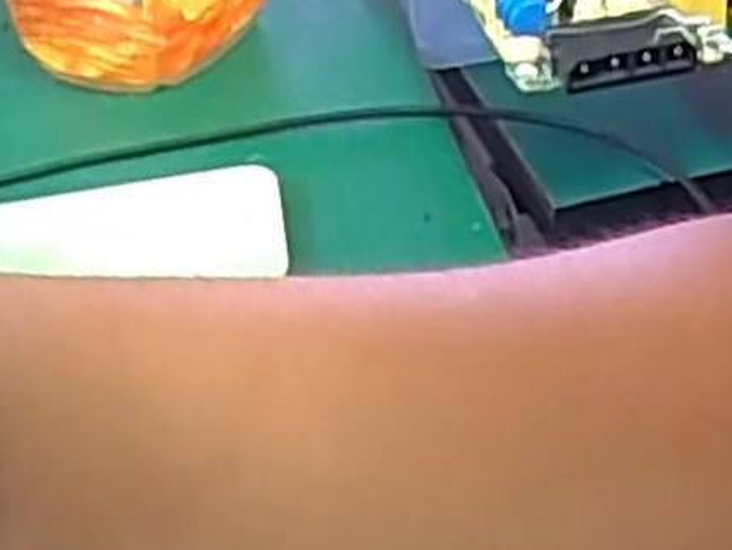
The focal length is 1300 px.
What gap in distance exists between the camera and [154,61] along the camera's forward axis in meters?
0.483

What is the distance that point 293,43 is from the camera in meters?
0.510

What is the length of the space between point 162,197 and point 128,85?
0.085 metres

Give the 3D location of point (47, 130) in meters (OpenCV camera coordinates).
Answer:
(-0.118, -0.054, 0.487)

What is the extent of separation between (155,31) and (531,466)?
30.2 centimetres

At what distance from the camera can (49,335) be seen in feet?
0.587

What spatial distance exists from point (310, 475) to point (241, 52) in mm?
325

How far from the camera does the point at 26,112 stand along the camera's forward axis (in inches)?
19.74

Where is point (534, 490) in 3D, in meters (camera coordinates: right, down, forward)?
(0.028, 0.035, 0.217)

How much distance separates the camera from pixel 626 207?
1.397 ft

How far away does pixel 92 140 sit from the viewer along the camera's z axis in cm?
46.7

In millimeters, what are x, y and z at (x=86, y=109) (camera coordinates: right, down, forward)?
(-105, -63, 495)

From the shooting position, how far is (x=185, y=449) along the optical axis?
7.42 inches

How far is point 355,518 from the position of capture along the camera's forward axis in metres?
0.203

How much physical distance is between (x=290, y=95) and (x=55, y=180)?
0.288ft

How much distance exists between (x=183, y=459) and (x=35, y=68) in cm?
35.9

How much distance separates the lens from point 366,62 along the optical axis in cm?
50.0
